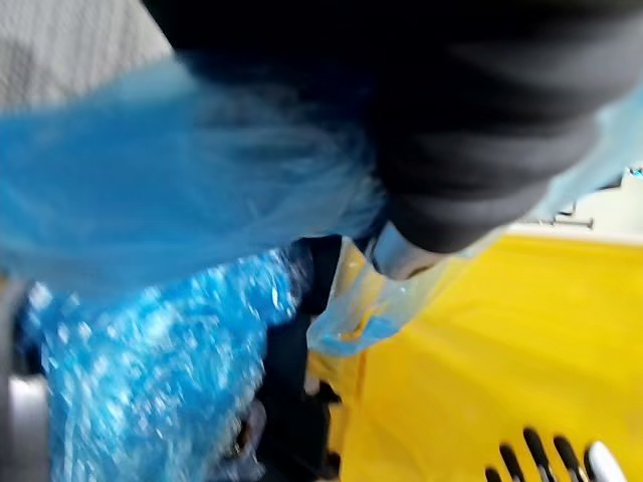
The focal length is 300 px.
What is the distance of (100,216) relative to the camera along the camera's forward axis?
9.8cm

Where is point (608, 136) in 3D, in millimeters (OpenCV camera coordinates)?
(113, -46, 123)

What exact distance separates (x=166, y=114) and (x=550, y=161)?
8.2 centimetres

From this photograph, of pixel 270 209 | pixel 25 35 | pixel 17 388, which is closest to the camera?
pixel 270 209

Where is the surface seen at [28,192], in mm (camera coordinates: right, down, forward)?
(-94, -18, 94)

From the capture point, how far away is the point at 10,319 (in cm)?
16.5

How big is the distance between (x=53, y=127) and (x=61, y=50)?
1.576 ft

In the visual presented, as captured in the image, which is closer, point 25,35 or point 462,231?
point 462,231

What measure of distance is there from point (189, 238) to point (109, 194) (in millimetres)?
25

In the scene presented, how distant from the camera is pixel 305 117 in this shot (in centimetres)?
6.9

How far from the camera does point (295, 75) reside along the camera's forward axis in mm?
64

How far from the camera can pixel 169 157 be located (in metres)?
0.078

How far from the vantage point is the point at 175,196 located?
0.087 metres

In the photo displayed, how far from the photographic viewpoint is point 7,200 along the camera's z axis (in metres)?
0.096

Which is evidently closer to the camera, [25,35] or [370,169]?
[370,169]

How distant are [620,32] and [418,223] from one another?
44mm

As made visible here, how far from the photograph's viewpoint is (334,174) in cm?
7.6
